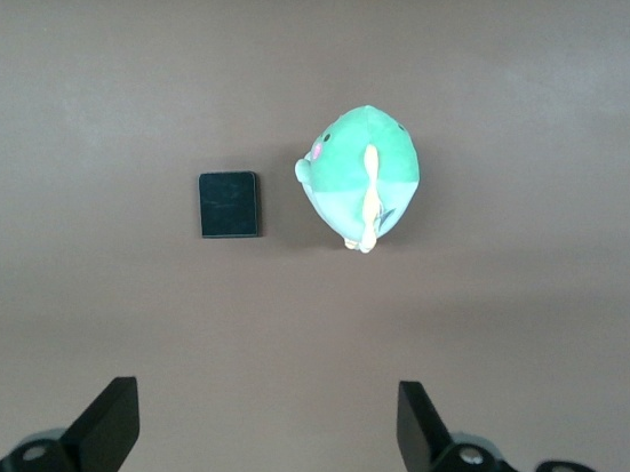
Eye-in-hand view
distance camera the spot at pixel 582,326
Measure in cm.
Approximately 59.3 centimetres.

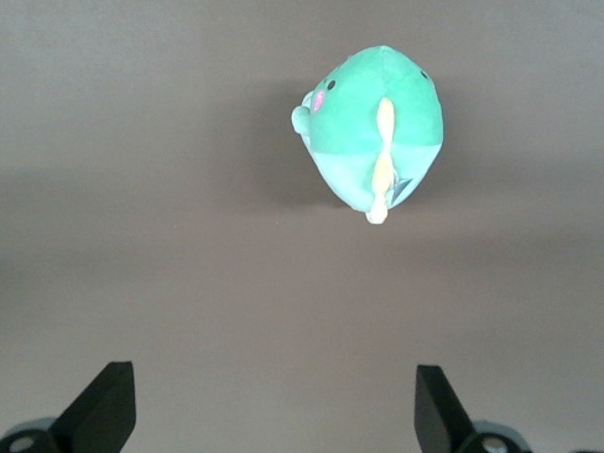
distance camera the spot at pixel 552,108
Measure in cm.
Approximately 49.4 centimetres.

